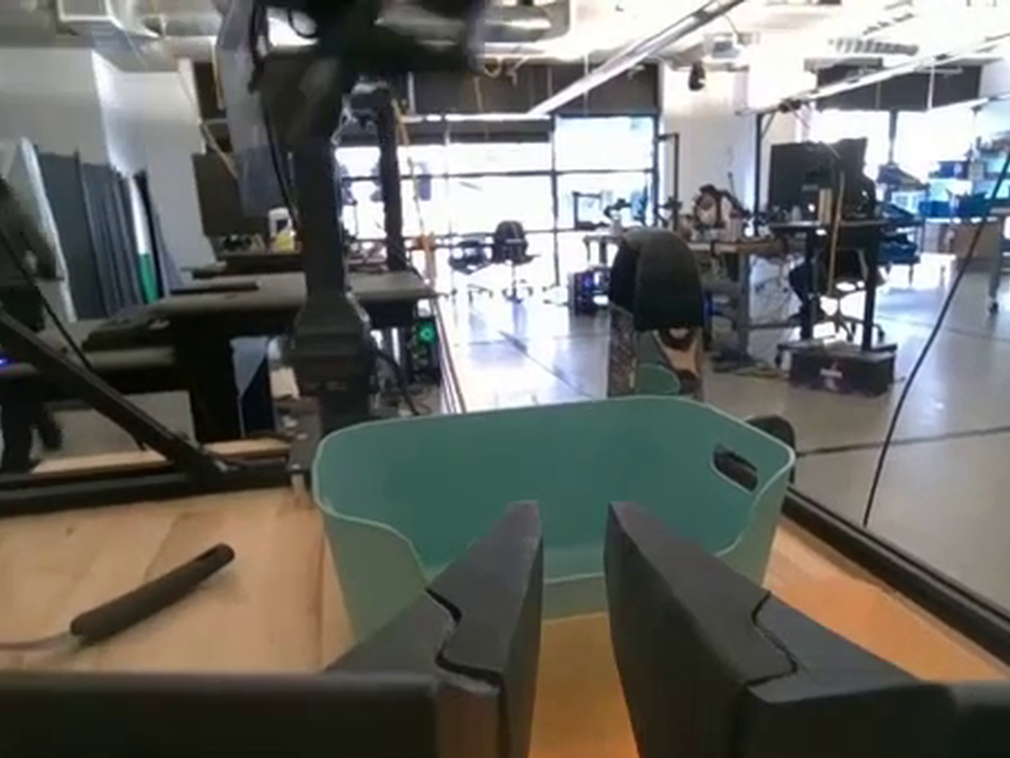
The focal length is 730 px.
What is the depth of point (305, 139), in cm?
41.8
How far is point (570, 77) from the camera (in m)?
5.309
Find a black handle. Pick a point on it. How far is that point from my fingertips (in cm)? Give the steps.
Where the fingertips would meet: at (584, 530), depth: about 10.9 cm
Black handle: at (159, 593), depth: about 51.6 cm
Ahead = object depth - fingertip depth = 51.6 - 10.9 = 40.7 cm
Right of the fingertips: about -26.4 cm
Down from the fingertips: about 11.5 cm
Distance = sqrt(ahead^2 + right^2 + down^2) = sqrt(40.7^2 + (-26.4)^2 + 11.5^2) = 49.9 cm
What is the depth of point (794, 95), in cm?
532.5
